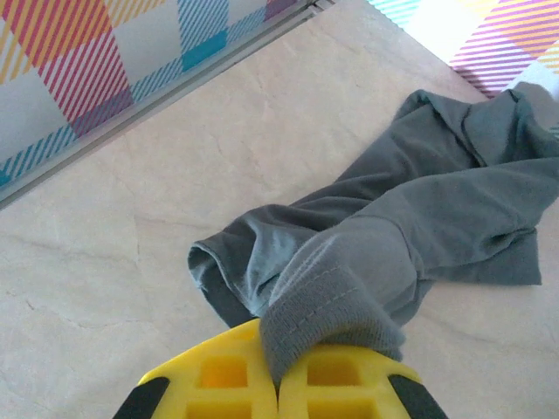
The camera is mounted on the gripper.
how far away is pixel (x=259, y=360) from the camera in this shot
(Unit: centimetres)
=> 7.0 centimetres
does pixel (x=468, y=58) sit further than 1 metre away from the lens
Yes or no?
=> no
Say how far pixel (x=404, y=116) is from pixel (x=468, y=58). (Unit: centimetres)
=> 15.5 centimetres
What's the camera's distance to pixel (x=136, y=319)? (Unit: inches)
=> 12.8 inches
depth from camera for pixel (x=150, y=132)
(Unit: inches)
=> 15.8 inches
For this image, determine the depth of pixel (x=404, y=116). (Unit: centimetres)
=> 46.8 centimetres
